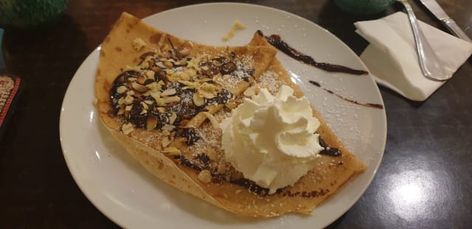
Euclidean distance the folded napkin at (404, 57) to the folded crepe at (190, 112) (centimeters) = 20.8
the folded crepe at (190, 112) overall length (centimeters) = 21.9
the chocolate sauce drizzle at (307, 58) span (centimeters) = 11.1
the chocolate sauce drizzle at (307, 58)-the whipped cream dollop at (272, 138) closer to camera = whipped cream dollop
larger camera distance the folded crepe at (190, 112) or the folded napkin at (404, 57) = folded napkin
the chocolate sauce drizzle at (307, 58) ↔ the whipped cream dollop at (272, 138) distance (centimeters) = 12.9
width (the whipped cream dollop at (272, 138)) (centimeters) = 7.2
